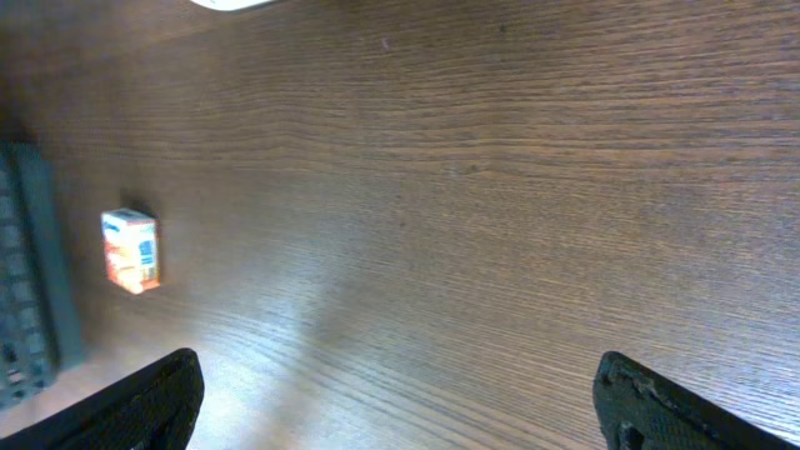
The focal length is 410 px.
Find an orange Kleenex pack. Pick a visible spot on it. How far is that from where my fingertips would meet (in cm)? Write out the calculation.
Where the fingertips would meet: at (395, 372), depth: about 9.5 cm
Orange Kleenex pack: at (129, 226), depth: about 38.8 cm
Forward = object depth - fingertip depth = 38.8 - 9.5 = 29.3 cm
Right of the fingertips: about -25.7 cm
Down from the fingertips: about -3.2 cm
Total distance = sqrt(forward^2 + right^2 + down^2) = sqrt(29.3^2 + (-25.7)^2 + (-3.2)^2) = 39.1 cm
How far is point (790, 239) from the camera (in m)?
0.15
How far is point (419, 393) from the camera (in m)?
0.26
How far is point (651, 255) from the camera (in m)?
0.18
